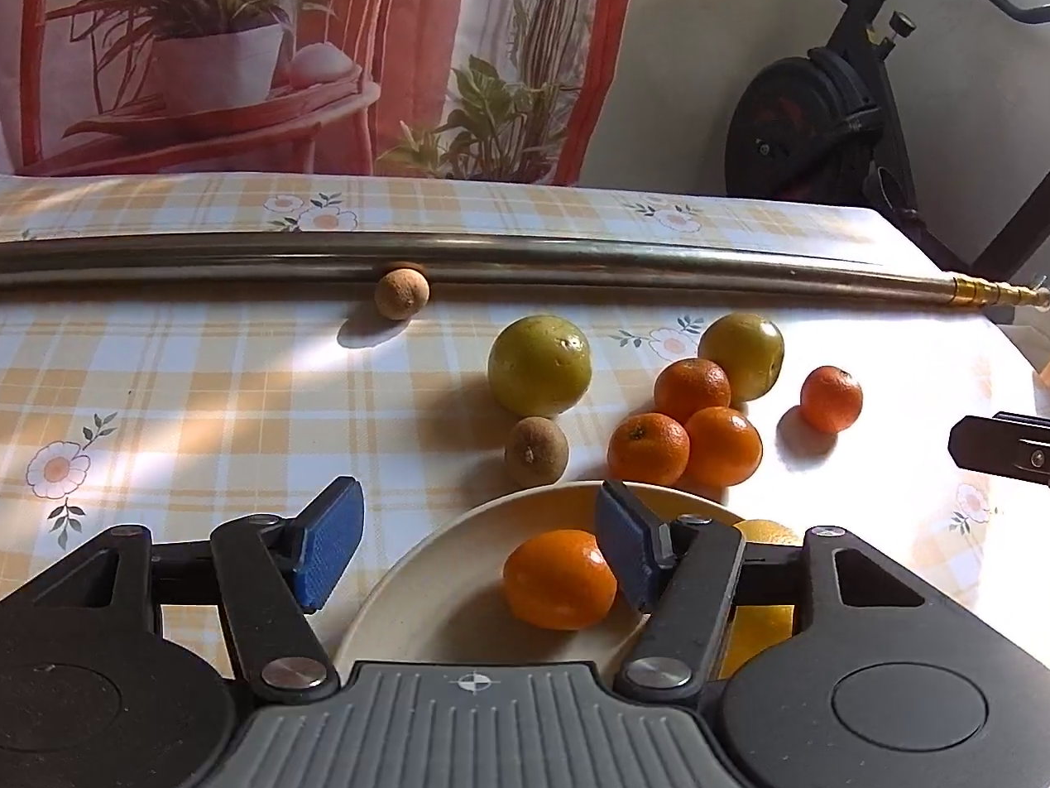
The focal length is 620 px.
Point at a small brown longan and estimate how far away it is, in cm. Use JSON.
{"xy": [535, 443], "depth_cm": 24.3}
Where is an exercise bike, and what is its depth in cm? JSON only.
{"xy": [816, 126], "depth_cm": 108.0}
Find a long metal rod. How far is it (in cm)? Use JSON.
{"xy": [172, 257], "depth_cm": 30.3}
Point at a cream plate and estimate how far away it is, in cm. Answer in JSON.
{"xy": [438, 607], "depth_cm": 19.1}
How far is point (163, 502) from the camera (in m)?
0.22
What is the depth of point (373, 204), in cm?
41.6
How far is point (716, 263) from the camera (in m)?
0.37
